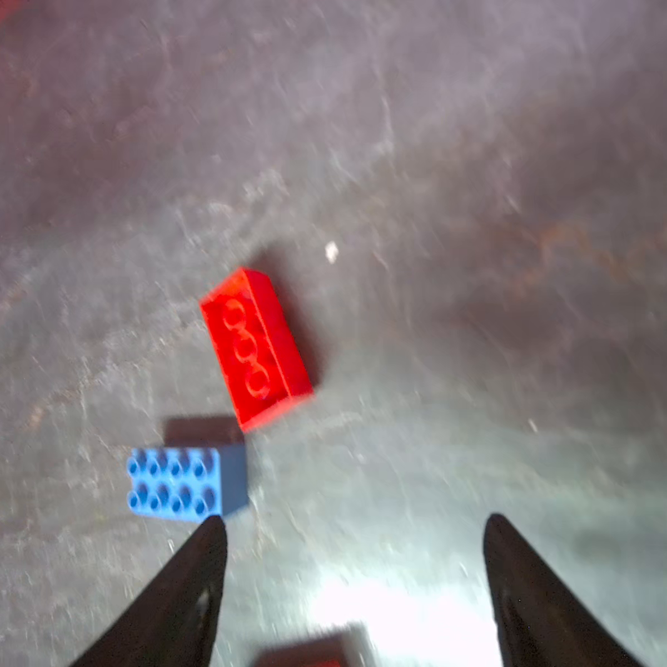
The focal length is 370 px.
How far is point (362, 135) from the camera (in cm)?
17.7
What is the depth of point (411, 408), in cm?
16.0
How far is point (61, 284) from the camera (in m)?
0.279
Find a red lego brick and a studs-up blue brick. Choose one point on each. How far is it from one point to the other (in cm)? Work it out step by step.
Red lego brick: pixel (262, 367), depth: about 16.9 cm
Studs-up blue brick: pixel (188, 482), depth: about 18.7 cm
Gap across the image: about 6.9 cm
Depth gap = 18.7 - 16.9 = 1.8 cm
Straight-line distance = sqrt(gap across the image^2 + depth gap^2) = sqrt(6.9^2 + 1.8^2) = 7.1 cm
